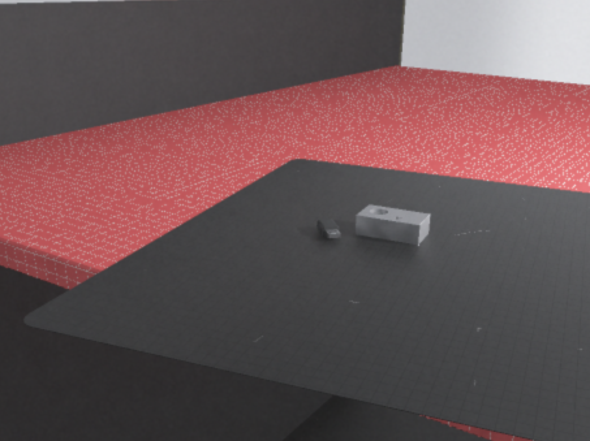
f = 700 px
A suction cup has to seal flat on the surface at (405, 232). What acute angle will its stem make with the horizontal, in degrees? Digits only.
0
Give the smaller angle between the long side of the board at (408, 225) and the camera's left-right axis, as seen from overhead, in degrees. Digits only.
25
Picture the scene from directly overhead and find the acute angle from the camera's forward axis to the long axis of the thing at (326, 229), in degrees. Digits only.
14
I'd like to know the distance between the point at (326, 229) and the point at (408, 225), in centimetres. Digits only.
8
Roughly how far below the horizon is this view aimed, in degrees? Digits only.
19
